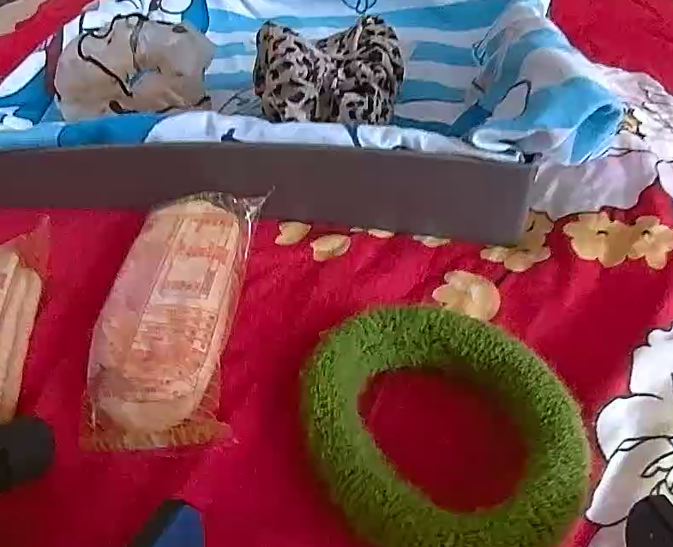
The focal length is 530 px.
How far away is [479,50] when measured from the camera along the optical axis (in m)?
0.284

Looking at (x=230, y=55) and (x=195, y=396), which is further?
(x=230, y=55)

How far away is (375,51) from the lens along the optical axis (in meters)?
0.236

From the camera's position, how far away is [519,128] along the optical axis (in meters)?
0.155

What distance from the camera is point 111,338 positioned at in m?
0.144

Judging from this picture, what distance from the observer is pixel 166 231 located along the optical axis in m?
0.175

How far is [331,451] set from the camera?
125mm

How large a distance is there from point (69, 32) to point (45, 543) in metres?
0.300

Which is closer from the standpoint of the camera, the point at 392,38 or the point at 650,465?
the point at 650,465

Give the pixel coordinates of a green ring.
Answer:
[446,443]

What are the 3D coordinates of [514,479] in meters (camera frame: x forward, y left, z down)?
(0.119, -0.044, 0.051)

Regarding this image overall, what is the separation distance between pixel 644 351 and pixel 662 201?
7.8cm

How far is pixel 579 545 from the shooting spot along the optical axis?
0.109 meters

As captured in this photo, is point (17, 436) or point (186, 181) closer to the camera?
point (17, 436)

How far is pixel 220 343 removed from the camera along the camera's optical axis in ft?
0.497

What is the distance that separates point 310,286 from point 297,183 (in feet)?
0.133

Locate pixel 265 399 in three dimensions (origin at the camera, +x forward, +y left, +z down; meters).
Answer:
(0.152, 0.022, 0.037)

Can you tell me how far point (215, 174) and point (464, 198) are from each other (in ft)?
0.311
